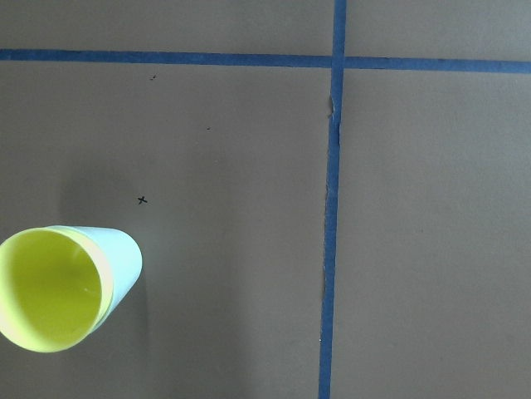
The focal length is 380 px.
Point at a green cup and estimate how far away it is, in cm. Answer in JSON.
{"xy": [122, 258], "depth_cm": 28.8}
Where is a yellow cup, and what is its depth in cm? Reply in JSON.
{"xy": [50, 291], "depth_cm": 29.3}
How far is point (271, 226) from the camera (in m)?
0.334
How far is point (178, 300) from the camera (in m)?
0.338
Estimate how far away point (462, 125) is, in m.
0.329
